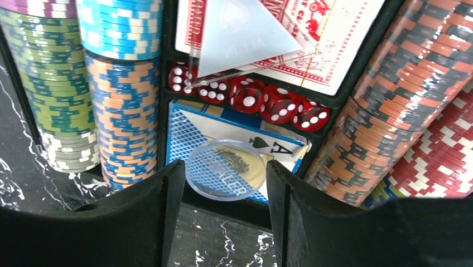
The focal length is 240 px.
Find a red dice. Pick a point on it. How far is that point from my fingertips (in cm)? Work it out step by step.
Where the fingertips would meet: at (224, 164), depth ~ 14.9 cm
Red dice: at (247, 88), depth ~ 13.4 cm
Forward = object depth - fingertip depth = 13.4 - 14.9 = -1.5 cm
Right of the fingertips ~ 1.4 cm
Down from the fingertips ~ -4.4 cm
Total distance = sqrt(forward**2 + right**2 + down**2) = sqrt((-1.5)**2 + 1.4**2 + (-4.4)**2) = 4.9 cm
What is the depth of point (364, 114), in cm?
11.7
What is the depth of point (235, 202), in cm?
18.9
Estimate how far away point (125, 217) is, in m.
0.070
